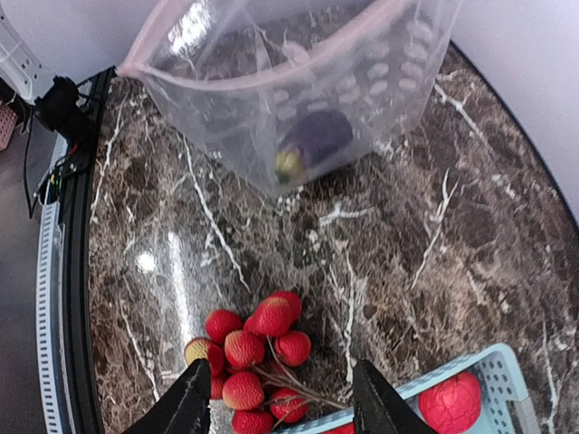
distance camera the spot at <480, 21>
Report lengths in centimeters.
I'd say 39.7 cm.

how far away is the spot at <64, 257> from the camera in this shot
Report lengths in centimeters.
It's 41.3 cm away.

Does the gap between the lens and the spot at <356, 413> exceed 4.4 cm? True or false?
True

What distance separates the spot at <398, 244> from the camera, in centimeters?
It's about 34.7 cm away.

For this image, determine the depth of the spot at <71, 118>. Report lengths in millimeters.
458 mm.

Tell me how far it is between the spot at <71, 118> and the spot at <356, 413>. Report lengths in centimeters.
It's about 60.3 cm.

